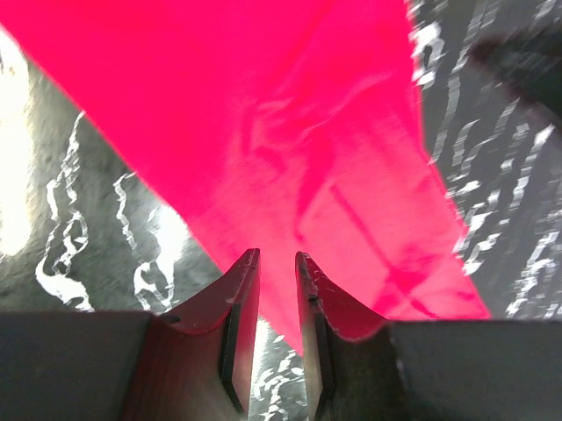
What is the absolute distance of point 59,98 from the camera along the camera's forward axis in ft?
0.562

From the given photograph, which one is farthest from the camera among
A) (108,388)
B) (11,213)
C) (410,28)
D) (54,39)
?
(410,28)

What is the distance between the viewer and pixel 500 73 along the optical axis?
0.166 m

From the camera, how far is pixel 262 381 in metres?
0.319

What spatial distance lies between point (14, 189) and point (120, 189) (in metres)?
0.051

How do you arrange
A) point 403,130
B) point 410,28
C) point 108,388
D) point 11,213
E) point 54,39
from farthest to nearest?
point 403,130 → point 410,28 → point 11,213 → point 54,39 → point 108,388

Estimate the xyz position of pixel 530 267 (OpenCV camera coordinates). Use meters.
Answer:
(0.321, 0.069, 0.438)

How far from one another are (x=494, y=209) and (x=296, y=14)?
0.950 ft

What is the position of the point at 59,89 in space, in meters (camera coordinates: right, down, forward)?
(-0.112, -0.063, 0.170)

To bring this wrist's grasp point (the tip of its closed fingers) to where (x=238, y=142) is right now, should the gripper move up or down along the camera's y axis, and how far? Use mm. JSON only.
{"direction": "up", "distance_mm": 64}

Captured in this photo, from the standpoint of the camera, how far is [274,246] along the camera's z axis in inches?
10.25

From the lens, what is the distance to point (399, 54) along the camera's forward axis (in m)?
0.236

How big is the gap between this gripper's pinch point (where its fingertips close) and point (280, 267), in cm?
12.5

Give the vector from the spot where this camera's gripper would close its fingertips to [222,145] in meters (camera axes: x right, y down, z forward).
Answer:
(-0.035, -0.062, 0.062)

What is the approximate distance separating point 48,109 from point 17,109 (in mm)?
13

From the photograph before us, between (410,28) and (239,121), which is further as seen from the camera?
(410,28)

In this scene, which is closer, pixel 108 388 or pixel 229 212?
pixel 108 388

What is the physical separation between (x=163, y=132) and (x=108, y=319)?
0.180 metres

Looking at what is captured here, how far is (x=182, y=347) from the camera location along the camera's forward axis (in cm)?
4.4

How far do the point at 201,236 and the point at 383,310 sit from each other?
0.680 feet

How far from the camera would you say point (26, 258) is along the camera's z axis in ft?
0.641

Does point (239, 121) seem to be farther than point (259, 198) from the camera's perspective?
No

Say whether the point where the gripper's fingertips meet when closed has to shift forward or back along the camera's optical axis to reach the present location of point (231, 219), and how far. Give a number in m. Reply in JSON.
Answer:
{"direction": "forward", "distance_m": 0.088}

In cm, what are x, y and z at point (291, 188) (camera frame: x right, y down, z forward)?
(0.6, -1.8, 24.3)

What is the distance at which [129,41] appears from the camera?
6.76 inches

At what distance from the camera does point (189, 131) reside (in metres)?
0.200

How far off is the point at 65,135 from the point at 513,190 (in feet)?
1.310
